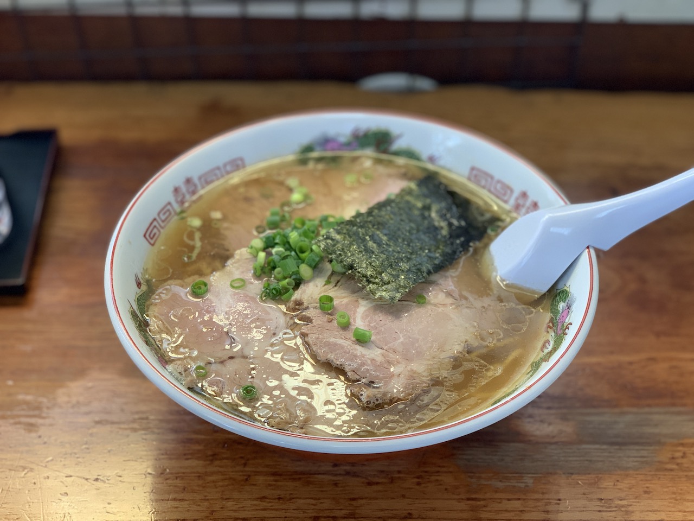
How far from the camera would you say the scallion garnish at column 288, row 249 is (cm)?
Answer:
39.8
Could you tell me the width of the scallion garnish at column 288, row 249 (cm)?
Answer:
5.0
